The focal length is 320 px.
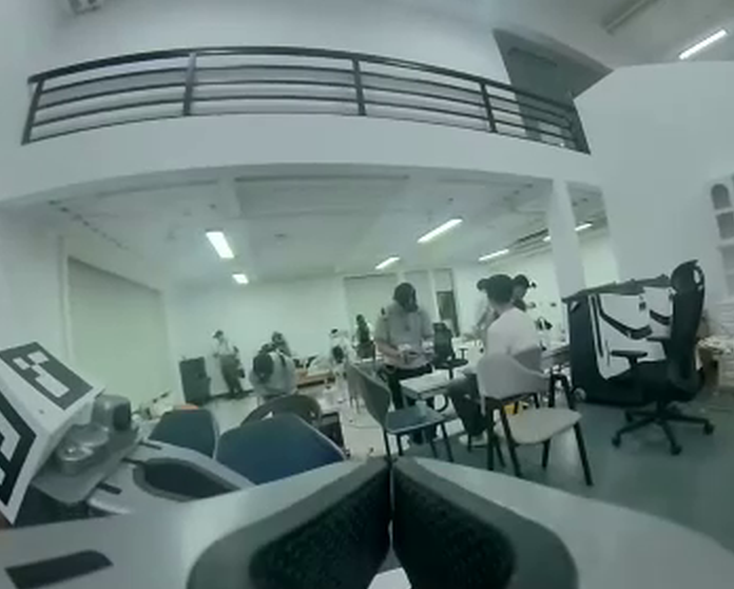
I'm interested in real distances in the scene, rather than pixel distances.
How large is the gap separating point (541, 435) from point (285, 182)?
320.2 cm

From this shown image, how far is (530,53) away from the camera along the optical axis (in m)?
5.097

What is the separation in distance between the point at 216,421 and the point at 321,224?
3622 mm

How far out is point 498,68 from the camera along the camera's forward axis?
370.9 cm

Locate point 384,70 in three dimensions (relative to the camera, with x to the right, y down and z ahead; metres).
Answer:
(0.163, -2.405, 3.026)

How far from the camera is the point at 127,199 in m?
2.897

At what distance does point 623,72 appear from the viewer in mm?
2891

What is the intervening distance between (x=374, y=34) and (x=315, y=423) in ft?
13.507

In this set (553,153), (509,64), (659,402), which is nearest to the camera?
(659,402)

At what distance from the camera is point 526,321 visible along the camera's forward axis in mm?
1971

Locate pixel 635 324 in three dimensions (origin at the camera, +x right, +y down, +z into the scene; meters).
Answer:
(2.418, 0.263, 2.323)

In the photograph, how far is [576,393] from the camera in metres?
2.797

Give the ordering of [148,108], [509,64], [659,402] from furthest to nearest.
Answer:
[509,64]
[148,108]
[659,402]

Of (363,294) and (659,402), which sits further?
(363,294)

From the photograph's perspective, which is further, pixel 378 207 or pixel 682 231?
pixel 378 207

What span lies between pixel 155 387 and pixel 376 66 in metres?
5.988

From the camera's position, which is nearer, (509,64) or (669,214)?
(669,214)

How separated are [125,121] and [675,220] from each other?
566.7cm

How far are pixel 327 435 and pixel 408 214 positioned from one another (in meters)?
3.286

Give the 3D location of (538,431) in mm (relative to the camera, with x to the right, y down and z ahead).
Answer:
(864, 698, 1410)

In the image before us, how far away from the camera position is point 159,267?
201.11 inches

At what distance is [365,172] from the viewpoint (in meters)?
2.754

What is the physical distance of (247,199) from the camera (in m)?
3.513
